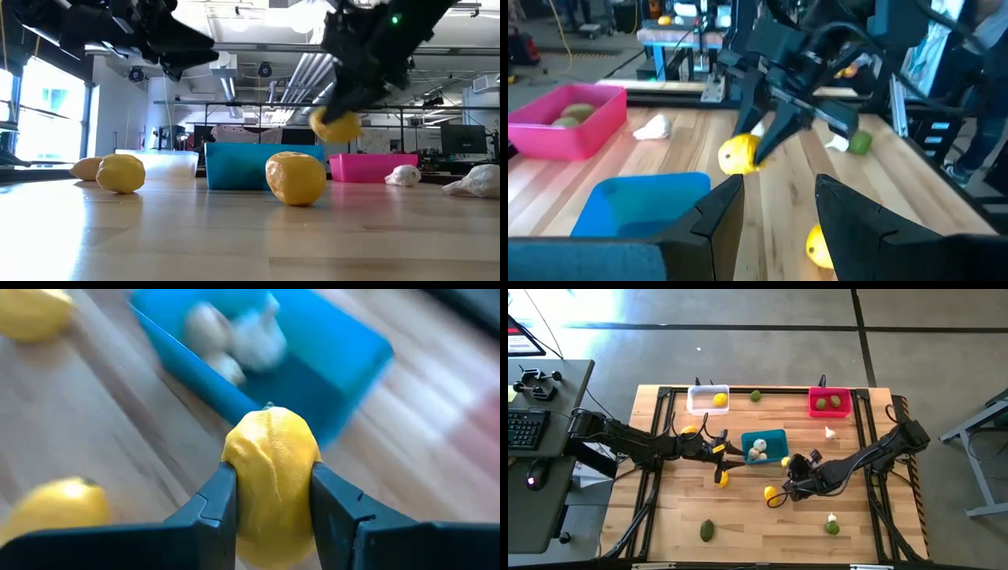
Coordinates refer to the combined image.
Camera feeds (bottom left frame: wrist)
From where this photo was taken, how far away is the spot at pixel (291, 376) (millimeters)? roughly 256 mm
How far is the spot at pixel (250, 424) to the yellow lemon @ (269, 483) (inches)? roughly 1.0 in
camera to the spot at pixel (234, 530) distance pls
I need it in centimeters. roughly 8.3 cm
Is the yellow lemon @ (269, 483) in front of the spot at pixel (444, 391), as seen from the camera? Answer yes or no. yes
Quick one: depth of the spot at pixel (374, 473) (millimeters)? roughly 225 mm
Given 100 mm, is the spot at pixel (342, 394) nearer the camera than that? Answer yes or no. no
